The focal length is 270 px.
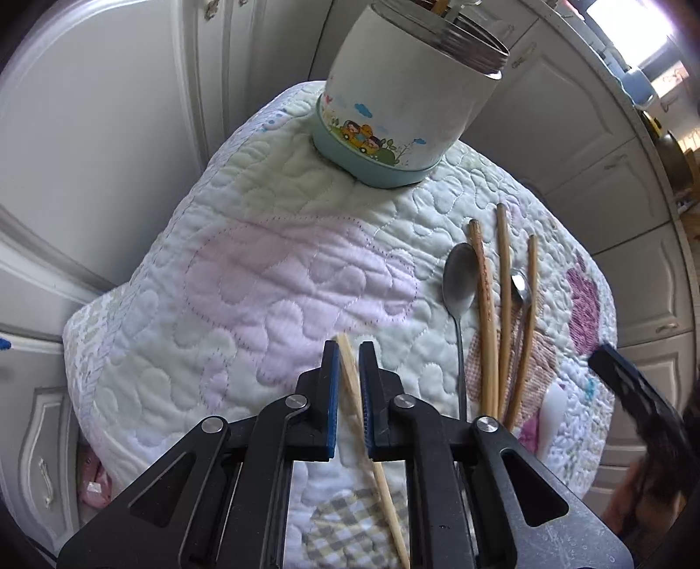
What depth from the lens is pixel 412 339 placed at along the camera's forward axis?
16.2cm

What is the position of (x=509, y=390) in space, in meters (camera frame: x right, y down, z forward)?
(0.131, 0.083, 0.177)

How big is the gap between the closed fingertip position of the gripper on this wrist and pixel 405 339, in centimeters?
4.7

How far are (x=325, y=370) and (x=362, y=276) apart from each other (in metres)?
0.077

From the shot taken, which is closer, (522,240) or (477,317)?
(477,317)

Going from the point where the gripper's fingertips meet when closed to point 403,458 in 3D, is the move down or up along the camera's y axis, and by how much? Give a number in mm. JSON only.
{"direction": "down", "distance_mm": 17}

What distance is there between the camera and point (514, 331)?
0.192 meters

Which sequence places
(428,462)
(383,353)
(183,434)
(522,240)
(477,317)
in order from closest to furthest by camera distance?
(428,462) < (183,434) < (383,353) < (477,317) < (522,240)

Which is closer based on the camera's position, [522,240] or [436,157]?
[436,157]

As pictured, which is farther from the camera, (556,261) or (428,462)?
(556,261)

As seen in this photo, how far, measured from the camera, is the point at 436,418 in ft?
0.234

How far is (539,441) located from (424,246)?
8.60 inches

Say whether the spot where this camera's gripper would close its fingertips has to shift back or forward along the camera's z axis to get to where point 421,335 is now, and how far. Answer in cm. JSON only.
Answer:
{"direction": "forward", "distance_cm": 3.4}

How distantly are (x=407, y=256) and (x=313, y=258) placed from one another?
63mm

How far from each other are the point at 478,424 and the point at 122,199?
1.281ft

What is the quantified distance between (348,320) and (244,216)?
87mm

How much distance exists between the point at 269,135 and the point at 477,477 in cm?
22.0

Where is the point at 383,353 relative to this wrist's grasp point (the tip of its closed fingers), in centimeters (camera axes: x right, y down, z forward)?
(2.2, 0.4, 2.4)

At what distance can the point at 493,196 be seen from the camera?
22.3 cm

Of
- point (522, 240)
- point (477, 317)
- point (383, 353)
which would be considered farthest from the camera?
point (522, 240)

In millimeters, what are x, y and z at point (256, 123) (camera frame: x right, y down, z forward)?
(-69, -126, 172)

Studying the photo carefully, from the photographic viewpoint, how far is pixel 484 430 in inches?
2.47

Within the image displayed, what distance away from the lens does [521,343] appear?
0.629 feet

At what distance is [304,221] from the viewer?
6.32 inches

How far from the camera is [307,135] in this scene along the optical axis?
180mm

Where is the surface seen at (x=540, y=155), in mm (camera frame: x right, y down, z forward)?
(628, -424, 624)

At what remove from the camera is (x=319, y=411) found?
0.254 feet
